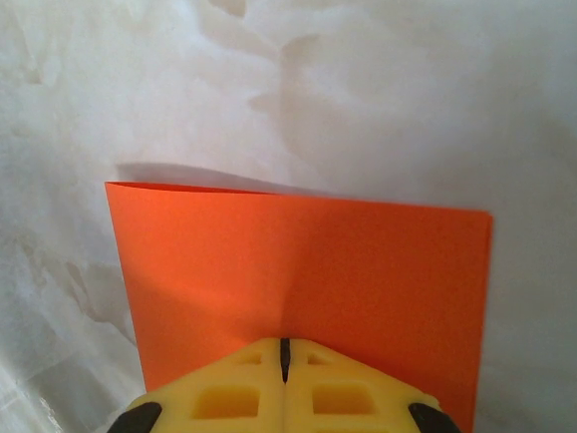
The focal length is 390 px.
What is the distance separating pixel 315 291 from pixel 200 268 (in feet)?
0.110

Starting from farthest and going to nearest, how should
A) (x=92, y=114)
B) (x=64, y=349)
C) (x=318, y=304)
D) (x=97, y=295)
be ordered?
1. (x=64, y=349)
2. (x=97, y=295)
3. (x=92, y=114)
4. (x=318, y=304)

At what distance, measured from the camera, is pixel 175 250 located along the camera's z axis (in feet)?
0.345

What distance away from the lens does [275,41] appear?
0.076m

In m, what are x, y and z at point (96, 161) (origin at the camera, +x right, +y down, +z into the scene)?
(-0.059, -0.017, 0.120)

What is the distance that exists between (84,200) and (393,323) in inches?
4.18

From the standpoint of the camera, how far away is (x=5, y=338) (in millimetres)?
209

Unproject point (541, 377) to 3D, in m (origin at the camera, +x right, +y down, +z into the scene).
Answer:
(0.042, 0.027, 0.065)

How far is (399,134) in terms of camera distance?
0.067 metres

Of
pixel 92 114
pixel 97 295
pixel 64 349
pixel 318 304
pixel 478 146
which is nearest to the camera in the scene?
pixel 478 146

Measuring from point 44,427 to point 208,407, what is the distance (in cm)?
19.9

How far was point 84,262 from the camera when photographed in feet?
0.458

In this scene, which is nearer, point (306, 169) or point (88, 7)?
point (306, 169)

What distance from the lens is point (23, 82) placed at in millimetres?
132

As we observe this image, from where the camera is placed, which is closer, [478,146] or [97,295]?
[478,146]

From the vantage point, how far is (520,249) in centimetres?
6.2

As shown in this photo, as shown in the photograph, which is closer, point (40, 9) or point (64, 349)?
point (40, 9)

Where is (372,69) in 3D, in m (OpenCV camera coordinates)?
(0.014, -0.025, 0.067)

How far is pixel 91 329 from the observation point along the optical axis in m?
0.150

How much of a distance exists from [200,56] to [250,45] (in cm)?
1.4

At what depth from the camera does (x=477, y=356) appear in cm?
6.9

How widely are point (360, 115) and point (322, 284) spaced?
0.035 m

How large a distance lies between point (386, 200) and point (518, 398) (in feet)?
0.134
